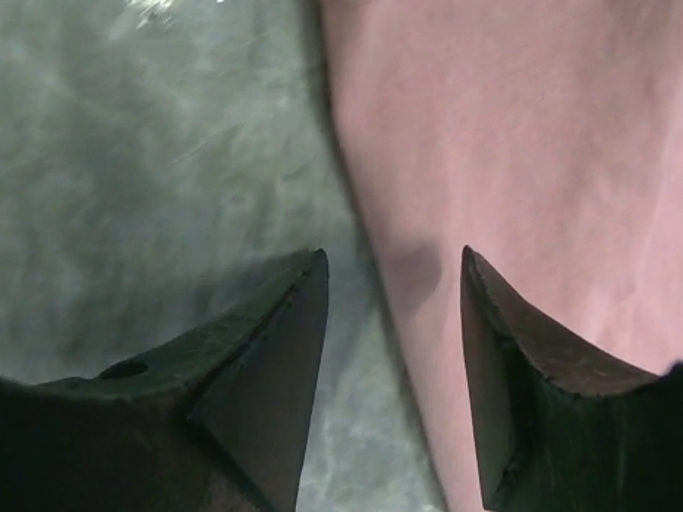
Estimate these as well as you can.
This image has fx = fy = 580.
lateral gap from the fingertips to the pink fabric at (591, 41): 59 mm to the right
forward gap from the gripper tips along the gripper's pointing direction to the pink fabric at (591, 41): 65 mm
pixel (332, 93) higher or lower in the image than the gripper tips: higher
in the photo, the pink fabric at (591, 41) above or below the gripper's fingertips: above
